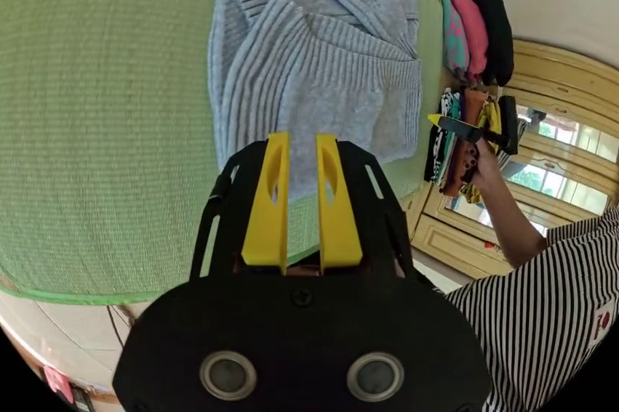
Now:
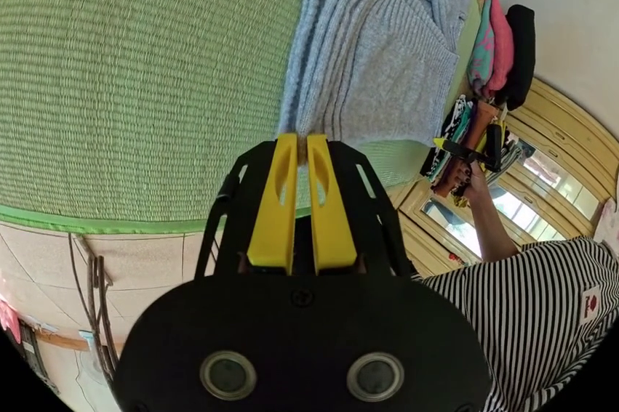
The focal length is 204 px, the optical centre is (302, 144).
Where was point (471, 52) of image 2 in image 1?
[442, 43]
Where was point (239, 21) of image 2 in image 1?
[165, 138]
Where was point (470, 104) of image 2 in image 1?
[457, 95]
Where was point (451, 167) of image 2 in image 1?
[454, 166]
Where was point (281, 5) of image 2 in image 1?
[194, 110]
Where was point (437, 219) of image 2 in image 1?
[467, 213]
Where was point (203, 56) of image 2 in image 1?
[149, 173]
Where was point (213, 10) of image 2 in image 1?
[142, 138]
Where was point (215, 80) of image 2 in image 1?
[164, 187]
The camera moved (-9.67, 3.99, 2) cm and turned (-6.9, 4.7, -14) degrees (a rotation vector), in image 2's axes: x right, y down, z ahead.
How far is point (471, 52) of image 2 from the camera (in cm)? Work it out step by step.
In image 1: (442, 43)
Lens distortion: too large to triangulate
Depth ≈ 56.4 cm
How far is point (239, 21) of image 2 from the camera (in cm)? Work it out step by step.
In image 1: (165, 138)
Lens distortion: too large to triangulate
Depth ≈ 14.9 cm
